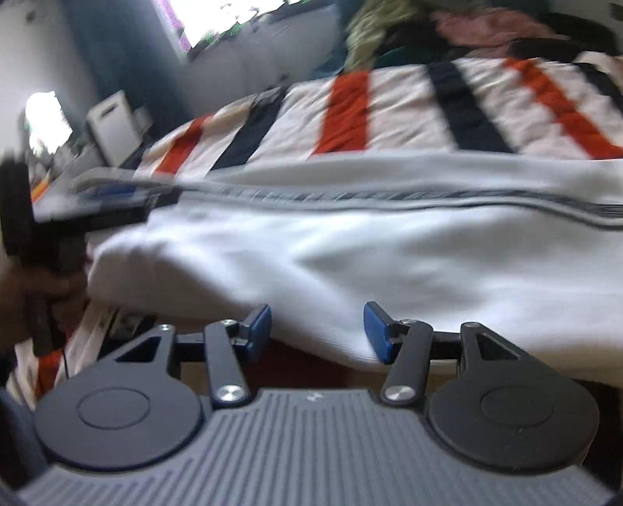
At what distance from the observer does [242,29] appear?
4.144 feet

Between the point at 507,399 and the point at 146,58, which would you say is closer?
the point at 507,399

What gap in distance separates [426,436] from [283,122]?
587 millimetres

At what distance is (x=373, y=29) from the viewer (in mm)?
1054

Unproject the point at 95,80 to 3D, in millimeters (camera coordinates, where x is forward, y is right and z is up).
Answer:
(1477, -1723, 1253)

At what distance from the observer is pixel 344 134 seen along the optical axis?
0.440m

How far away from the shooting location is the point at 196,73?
1596 millimetres

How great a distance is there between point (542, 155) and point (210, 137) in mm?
663

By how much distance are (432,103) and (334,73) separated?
1093 mm

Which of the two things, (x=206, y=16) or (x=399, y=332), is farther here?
(x=206, y=16)

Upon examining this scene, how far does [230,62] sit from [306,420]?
1.980 meters

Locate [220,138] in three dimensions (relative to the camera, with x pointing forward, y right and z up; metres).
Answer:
(0.612, -0.221, 0.237)

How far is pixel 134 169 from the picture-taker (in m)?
0.670

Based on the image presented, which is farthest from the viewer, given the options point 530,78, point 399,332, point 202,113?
point 202,113

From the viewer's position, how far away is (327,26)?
1.338 m

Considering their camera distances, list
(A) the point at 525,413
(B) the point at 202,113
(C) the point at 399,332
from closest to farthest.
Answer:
(A) the point at 525,413
(C) the point at 399,332
(B) the point at 202,113

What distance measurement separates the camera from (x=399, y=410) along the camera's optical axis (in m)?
0.051

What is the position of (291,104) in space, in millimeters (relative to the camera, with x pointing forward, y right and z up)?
(603, -59, 310)

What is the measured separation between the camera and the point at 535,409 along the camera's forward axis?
4.1 centimetres

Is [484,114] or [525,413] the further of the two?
[484,114]

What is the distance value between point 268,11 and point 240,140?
60.09 inches

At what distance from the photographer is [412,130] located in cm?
39.5

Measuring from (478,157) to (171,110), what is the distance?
2.029 metres
